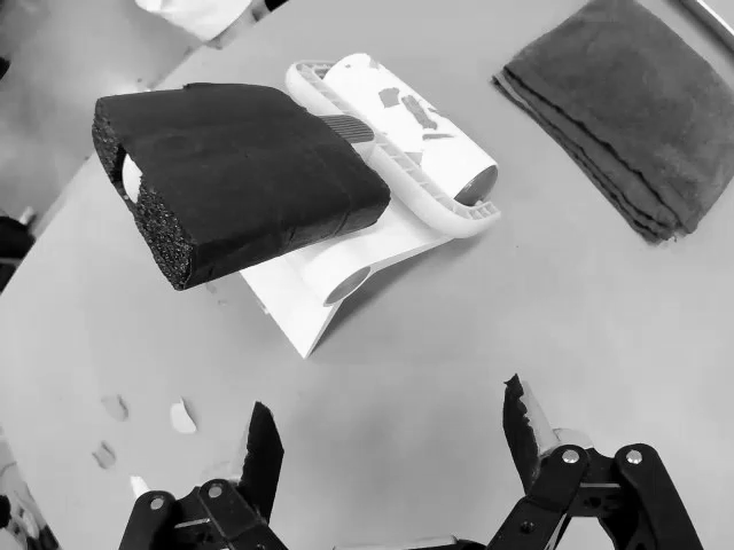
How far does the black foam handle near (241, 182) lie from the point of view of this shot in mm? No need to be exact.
116

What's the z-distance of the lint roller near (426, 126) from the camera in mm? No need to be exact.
185

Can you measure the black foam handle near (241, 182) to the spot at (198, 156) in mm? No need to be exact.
17

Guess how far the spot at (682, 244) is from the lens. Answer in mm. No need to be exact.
222

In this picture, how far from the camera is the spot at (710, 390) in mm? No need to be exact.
209

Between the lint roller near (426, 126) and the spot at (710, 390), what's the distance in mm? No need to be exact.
249

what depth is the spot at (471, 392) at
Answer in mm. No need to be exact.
232

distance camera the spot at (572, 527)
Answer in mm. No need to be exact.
213

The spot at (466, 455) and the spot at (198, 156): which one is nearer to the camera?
spot at (198, 156)

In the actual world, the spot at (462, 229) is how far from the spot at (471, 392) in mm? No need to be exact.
103

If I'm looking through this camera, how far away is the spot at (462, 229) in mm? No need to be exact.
177

